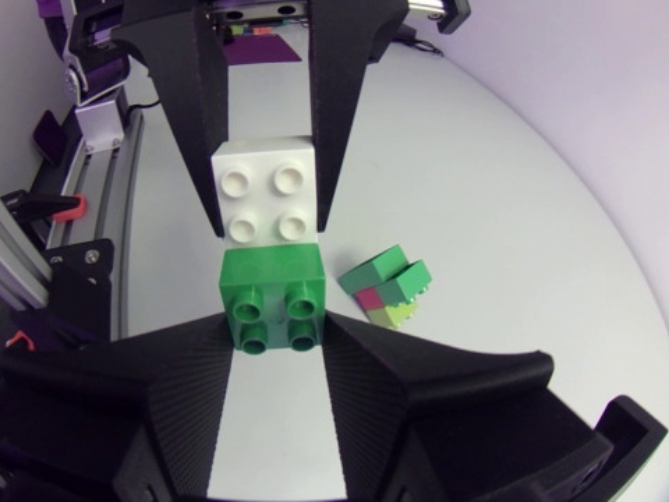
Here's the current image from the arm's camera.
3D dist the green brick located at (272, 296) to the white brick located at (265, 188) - 33 mm.
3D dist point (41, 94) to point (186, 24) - 2069 mm.
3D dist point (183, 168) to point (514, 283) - 437 mm.
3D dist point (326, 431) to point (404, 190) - 298 mm.
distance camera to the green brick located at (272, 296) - 96 mm.
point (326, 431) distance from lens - 219 mm.
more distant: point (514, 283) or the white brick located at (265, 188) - Point (514, 283).
